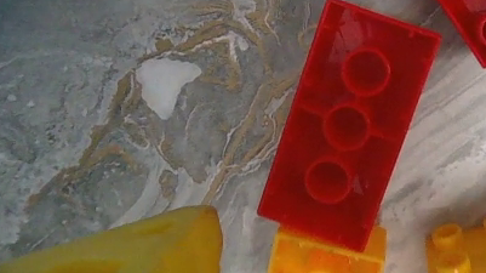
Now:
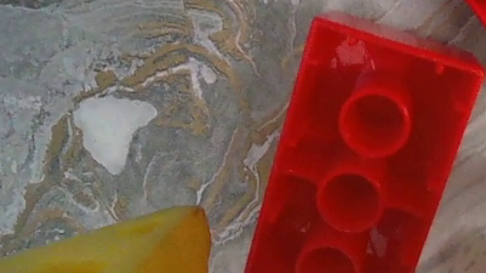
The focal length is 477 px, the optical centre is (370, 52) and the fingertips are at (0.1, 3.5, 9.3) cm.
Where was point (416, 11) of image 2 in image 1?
[397, 2]
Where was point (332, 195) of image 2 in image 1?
[333, 124]
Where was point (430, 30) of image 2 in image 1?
[407, 16]
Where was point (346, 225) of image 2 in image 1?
[342, 145]
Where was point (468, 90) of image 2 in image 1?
[430, 48]
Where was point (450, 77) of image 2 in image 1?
[418, 40]
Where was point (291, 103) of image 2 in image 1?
[308, 57]
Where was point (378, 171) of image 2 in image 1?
[366, 107]
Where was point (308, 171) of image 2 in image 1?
[317, 107]
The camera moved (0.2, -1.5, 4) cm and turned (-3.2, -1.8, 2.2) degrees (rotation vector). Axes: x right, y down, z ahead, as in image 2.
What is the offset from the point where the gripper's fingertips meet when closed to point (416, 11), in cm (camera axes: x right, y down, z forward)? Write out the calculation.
Match in image 1: (397, 2)
Lens distortion: small
With the camera's turn undone = (397, 2) rotated by (3.2, 1.8, -2.2) degrees = (410, -27)
Disparity in y = -27 − 11 = -38 px
Pixels from centre = -27 − 52 = -79 px
Depth = (focal length × move down − pixels from centre × move ahead) ÷ disparity = (477 × (-1.5) − (-79) × 4) ÷ (-38) = (-715.5 − (-316)) ÷ (-38) = -399.5 ÷ (-38) = 10.5 cm
Right of the camera = (x − centre x) × depth ÷ focal length = (416 − 370) × 10.5 ÷ 477 = 1.0 cm
Down from the camera = (y − centre y) × depth ÷ focal length = (11 − 52) × 10.5 ÷ 477 = -0.9 cm
From the fingertips = (right, down, depth) − fingertips = (1.0, -0.9, 10.5) − (0.1, 3.5, 9.3) = (0.9, -4.4, 1.2) cm
Would closing now pinch that exact spot? no
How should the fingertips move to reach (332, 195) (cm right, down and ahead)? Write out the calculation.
Match in image 1: (333, 124)
Lens distortion: small
With the camera's turn undone = (333, 124) rotated by (3.2, 1.8, -2.2) degrees = (351, 98)
Disparity in y = 98 − 195 = -97 px
Pixels from centre = 98 − 52 = 46 px
Depth = (focal length × move down − pixels from centre × move ahead) ÷ disparity = (477 × (-1.5) − 46 × 4) ÷ (-97) = (-715.5 − 184) ÷ (-97) = -899.5 ÷ (-97) = 9.3 cm
Right of the camera = (x − centre x) × depth ÷ focal length = (332 − 370) × 9.3 ÷ 477 = -0.7 cm
Down from the camera = (y − centre y) × depth ÷ focal length = (195 − 52) × 9.3 ÷ 477 = 2.8 cm
From the fingertips = (right, down, depth) − fingertips = (-0.7, 2.8, 9.3) − (0.1, 3.5, 9.3) = (-0.8, -0.7, 0.0) cm
Would closing now pinch that exact spot? yes
